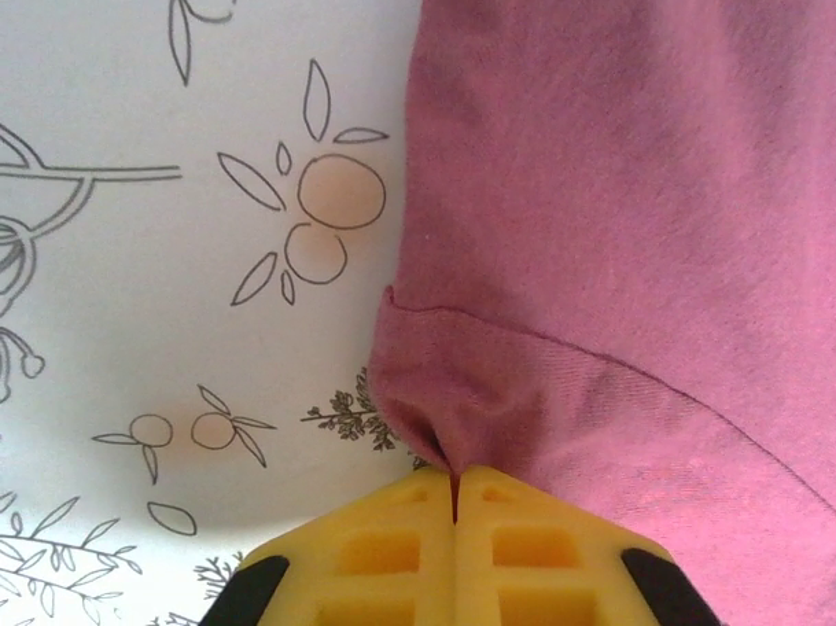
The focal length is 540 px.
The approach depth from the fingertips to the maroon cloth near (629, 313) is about 0.012m.
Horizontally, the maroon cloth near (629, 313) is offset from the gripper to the right.
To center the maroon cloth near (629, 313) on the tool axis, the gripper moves 0.030m right and 0.029m up.
